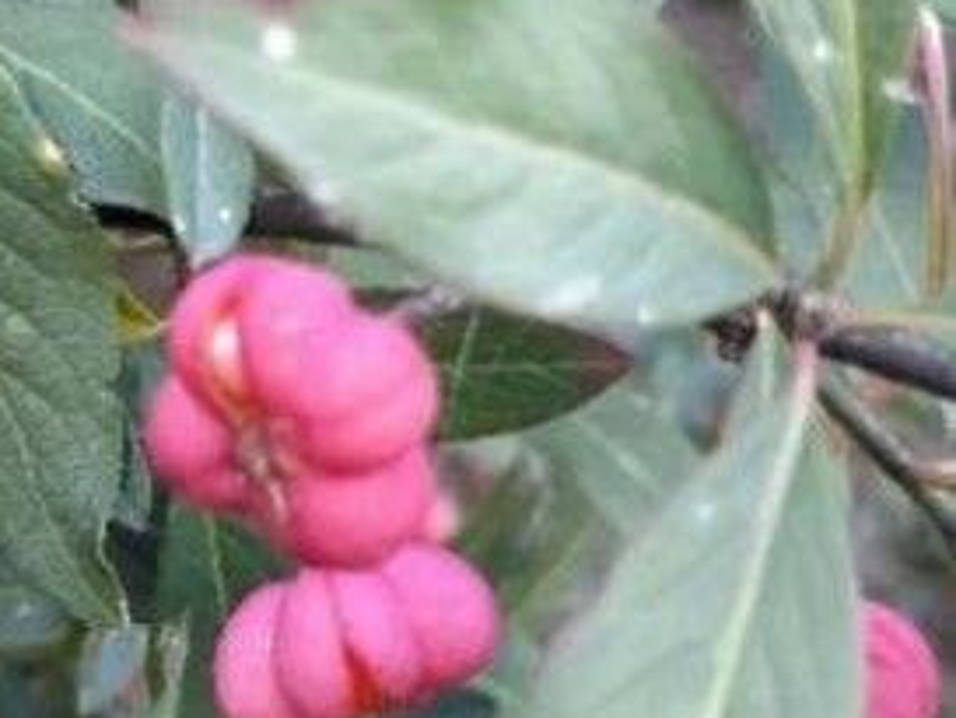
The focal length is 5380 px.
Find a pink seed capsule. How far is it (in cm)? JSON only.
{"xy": [894, 688], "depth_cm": 28.7}
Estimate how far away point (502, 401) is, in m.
0.29
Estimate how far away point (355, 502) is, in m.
0.26
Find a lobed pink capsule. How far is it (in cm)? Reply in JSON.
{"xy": [295, 411], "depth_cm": 25.3}
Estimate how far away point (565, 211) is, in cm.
24.2
